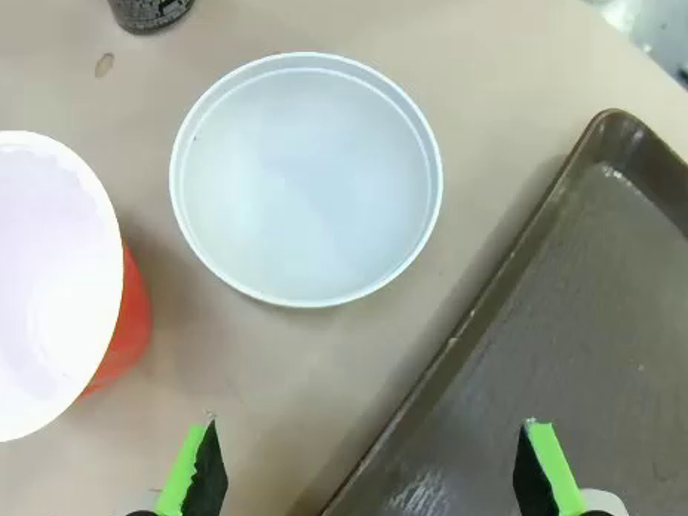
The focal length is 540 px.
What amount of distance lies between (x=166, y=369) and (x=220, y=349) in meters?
0.028

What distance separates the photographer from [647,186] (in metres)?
0.283

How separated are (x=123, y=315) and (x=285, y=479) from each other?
4.59 inches

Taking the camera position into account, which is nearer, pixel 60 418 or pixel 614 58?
pixel 60 418

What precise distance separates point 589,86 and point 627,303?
0.443ft

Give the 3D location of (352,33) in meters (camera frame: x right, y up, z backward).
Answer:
(0.004, 0.128, -0.289)

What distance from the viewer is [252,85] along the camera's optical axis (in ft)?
0.765

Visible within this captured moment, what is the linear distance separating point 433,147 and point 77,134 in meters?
0.187

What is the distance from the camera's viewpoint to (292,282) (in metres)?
0.254

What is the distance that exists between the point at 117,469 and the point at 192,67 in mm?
211

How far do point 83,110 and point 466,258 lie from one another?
8.65 inches

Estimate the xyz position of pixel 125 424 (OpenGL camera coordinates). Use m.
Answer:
(-0.104, -0.078, -0.233)

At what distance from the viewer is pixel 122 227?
25.3 cm

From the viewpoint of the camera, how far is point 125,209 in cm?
25.5

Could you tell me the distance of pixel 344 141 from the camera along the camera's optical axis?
0.867 ft

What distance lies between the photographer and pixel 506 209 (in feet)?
0.898

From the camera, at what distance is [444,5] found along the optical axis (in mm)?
301

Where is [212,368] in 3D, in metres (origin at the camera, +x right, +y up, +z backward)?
(-0.062, -0.051, -0.243)

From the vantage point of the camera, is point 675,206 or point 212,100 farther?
point 675,206

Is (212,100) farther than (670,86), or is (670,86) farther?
(670,86)

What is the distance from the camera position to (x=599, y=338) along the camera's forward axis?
26.0 cm
